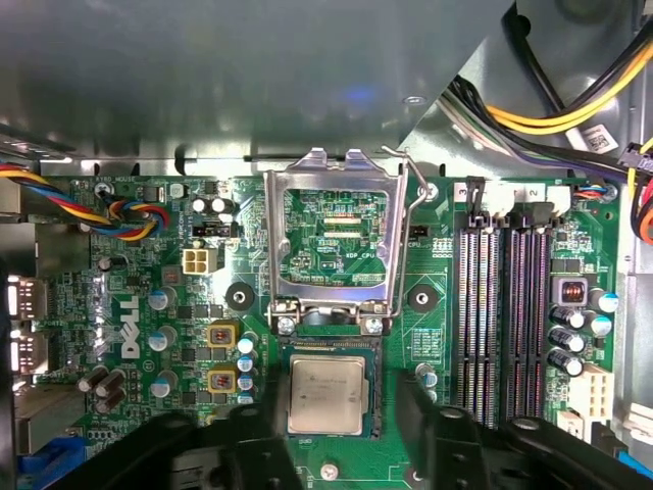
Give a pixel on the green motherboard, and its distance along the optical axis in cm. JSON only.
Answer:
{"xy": [185, 307], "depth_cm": 16.8}

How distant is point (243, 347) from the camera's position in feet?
0.529

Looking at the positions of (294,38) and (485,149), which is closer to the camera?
(294,38)

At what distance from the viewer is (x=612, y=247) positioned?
0.541 feet

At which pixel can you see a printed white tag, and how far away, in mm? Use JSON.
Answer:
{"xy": [602, 134], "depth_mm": 171}

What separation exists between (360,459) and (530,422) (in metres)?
0.088

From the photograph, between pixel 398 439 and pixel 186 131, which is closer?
pixel 186 131

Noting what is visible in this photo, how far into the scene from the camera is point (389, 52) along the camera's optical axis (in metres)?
0.070

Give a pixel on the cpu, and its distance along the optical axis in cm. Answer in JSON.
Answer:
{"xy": [327, 394], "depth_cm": 16.2}

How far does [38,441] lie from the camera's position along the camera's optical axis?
0.142m

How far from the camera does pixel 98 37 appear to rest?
0.065m

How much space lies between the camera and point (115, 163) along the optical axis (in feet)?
0.569

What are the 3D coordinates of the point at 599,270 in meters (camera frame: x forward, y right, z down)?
(0.165, 0.114, 0.007)

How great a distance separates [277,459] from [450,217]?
0.116 meters

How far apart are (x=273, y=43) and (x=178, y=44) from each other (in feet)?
0.053

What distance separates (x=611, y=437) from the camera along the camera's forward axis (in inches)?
6.04

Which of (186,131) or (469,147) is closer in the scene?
(186,131)

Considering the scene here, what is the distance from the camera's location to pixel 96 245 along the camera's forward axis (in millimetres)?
168

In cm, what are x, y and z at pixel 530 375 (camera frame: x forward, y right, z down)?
(16.2, 8.3, 5.0)

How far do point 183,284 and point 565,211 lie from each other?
160 mm

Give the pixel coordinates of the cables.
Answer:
(551, 114)
